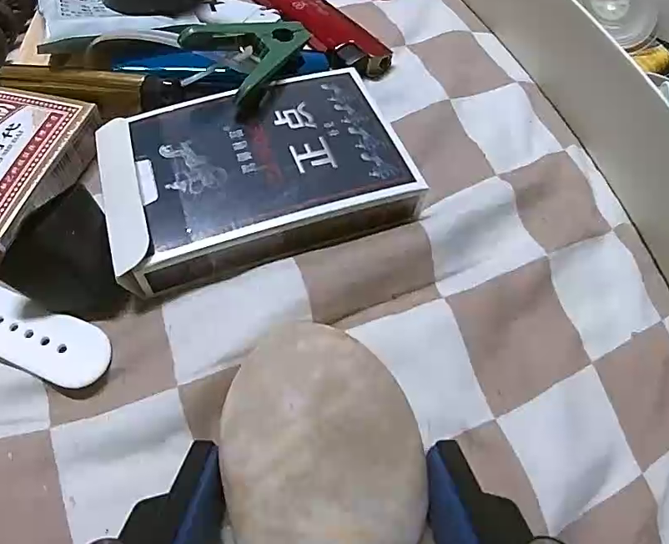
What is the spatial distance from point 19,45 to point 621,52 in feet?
0.84

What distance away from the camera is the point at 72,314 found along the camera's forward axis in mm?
134

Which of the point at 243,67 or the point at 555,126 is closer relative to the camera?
the point at 243,67

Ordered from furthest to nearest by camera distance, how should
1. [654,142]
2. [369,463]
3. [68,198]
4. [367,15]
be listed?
1. [367,15]
2. [654,142]
3. [68,198]
4. [369,463]

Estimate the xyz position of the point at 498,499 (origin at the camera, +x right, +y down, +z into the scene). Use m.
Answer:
(0.033, 0.044, 0.090)

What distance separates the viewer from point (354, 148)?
153mm

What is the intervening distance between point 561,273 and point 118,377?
0.454 feet

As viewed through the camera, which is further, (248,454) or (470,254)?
(470,254)

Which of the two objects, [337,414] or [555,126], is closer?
[337,414]

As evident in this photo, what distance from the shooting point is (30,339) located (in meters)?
0.13

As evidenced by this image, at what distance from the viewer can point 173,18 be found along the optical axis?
0.613ft

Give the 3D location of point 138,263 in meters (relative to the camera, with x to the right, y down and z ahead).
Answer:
(-0.051, -0.003, 0.128)

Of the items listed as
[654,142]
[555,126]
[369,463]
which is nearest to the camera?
[369,463]

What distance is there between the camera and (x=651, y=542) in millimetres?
112

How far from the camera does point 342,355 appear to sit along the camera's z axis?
4.48 inches

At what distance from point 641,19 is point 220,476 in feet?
0.88

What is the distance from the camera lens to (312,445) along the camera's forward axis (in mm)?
99

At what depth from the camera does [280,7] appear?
0.20m

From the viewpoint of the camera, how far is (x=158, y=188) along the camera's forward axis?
0.459ft

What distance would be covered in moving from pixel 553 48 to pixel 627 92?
0.04 meters

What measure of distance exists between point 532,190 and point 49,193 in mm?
163

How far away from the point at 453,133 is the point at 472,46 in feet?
0.20

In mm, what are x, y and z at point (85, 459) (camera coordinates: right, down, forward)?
(-64, 47, 115)
